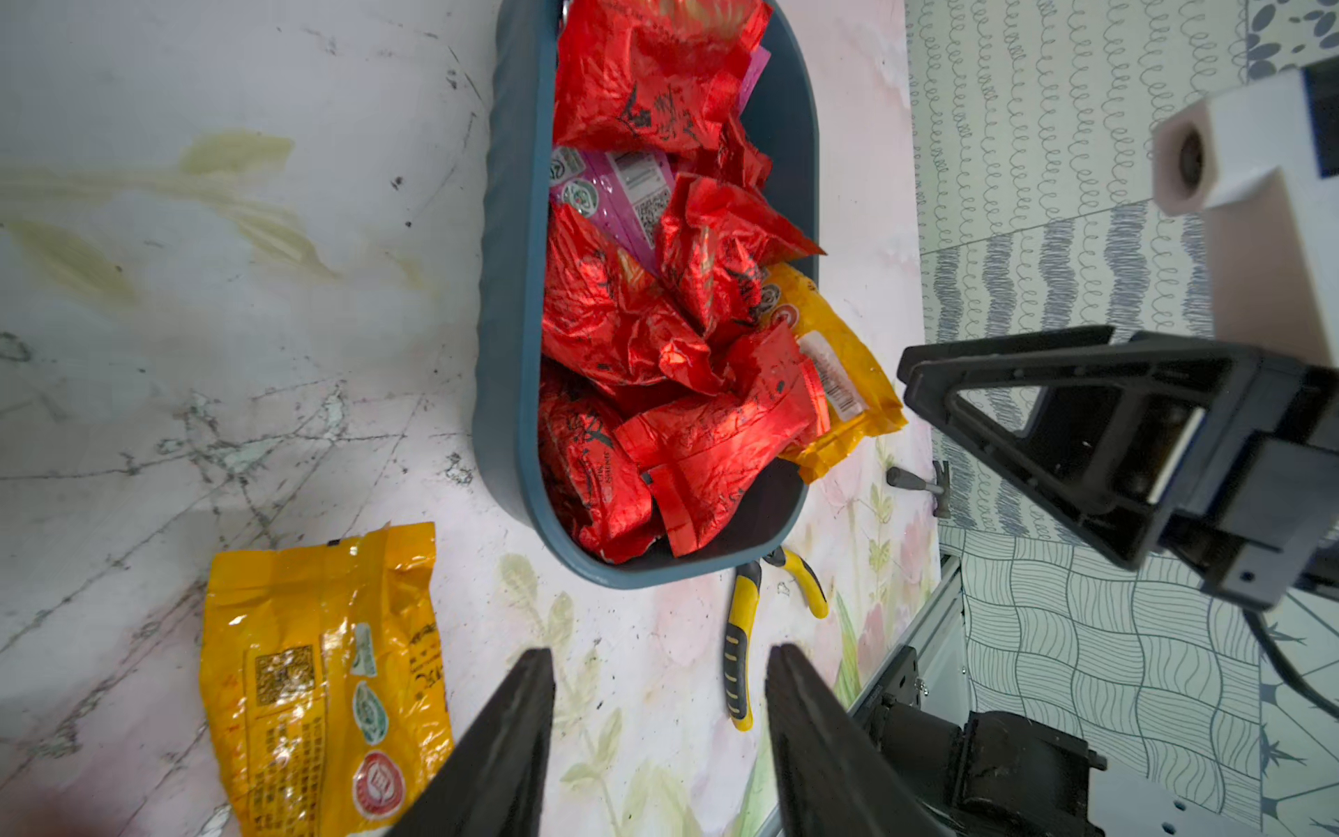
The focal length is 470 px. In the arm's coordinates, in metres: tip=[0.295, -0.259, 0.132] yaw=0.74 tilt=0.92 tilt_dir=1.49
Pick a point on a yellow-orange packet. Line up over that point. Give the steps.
Yellow-orange packet: at (323, 692)
Spot straight below the gripper: (450, 577)
Offset right in the image ~ -0.043 m
Offset up in the image ~ -0.018 m
Image right, in the arm's axes = (cos(yaw), sin(yaw)) = (cos(0.74), sin(0.74)) = (0.738, 0.674)
Image up, in the arm's axes = (-sin(yaw), cos(yaw)) = (-0.674, 0.738)
Move = offset right * image right + offset up * image up = -0.043 * (0.738, 0.674) + (-0.018) * (-0.674, 0.738) = (-0.020, -0.042) m
Target = tip + move = (0.295, -0.259) + (-0.020, -0.042) = (0.275, -0.301) m
Length of the move = sqrt((-0.020)**2 + (-0.042)**2) = 0.047 m
Lined up before moving (within 0.02 m)? 0.047 >= 0.02, so no
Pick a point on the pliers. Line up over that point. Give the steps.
Pliers: at (736, 632)
Spot straight below the gripper: (450, 577)
Offset right in the image ~ 0.168 m
Offset up in the image ~ -0.056 m
Image right, in the arm's axes = (cos(yaw), sin(yaw)) = (cos(0.74), sin(0.74)) = (0.738, 0.674)
Image up, in the arm's axes = (-sin(yaw), cos(yaw)) = (-0.674, 0.738)
Move = offset right * image right + offset up * image up = 0.168 * (0.738, 0.674) + (-0.056) * (-0.674, 0.738) = (0.162, 0.072) m
Target = tip + move = (0.295, -0.259) + (0.162, 0.072) = (0.457, -0.187) m
Length of the move = sqrt(0.162**2 + 0.072**2) = 0.177 m
Lined up before moving (within 0.02 m)? 0.177 >= 0.02, so no
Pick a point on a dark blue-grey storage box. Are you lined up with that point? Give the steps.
Dark blue-grey storage box: at (778, 117)
Spot straight below the gripper: (450, 577)
Offset right in the image ~ 0.137 m
Offset up in the image ~ 0.211 m
Image right, in the arm's axes = (cos(yaw), sin(yaw)) = (cos(0.74), sin(0.74)) = (0.738, 0.674)
Image up, in the arm's axes = (-sin(yaw), cos(yaw)) = (-0.674, 0.738)
Move = offset right * image right + offset up * image up = 0.137 * (0.738, 0.674) + 0.211 * (-0.674, 0.738) = (-0.041, 0.248) m
Target = tip + move = (0.295, -0.259) + (-0.041, 0.248) = (0.254, -0.011) m
Length of the move = sqrt((-0.041)**2 + 0.248**2) = 0.251 m
Lined up (within 0.02 m)? 0.251 >= 0.02, so no
